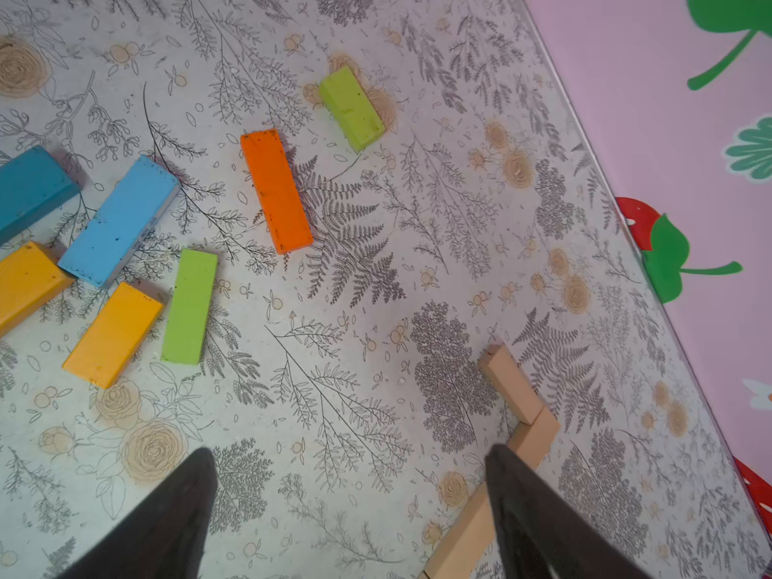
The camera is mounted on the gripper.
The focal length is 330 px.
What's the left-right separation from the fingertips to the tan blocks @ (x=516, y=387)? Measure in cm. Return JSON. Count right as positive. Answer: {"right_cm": 16.1}
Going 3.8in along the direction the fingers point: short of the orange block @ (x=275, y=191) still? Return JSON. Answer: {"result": true}
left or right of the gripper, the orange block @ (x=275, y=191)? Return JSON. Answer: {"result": "left"}
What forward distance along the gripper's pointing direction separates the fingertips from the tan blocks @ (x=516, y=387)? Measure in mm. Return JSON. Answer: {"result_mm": 179}
